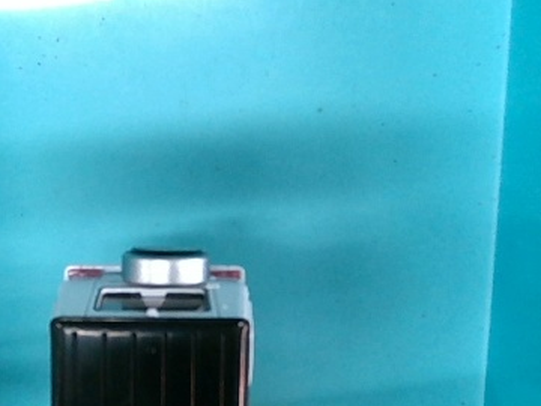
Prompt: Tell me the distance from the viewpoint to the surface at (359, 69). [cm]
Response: 22.7

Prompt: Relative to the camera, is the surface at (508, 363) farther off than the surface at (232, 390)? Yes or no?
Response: yes

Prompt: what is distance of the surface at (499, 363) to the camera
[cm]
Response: 25.4

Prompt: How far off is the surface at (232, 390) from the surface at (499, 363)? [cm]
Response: 16.5

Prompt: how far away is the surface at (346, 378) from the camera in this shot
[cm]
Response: 25.6

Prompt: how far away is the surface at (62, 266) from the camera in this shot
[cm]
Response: 22.5

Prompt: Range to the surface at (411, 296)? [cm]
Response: 25.2

